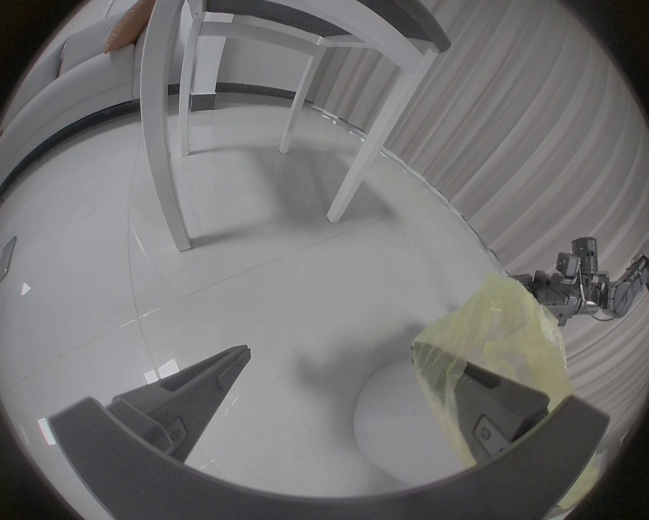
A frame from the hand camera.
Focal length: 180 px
| sensor-to-surface at 189,182 distance (centimeters) | 33.7 |
| far object the surface at 327,153 vs the surface at 394,145 | surface at 394,145 |
| larger camera distance the surface at 323,346 or the surface at 411,257 | surface at 411,257 |
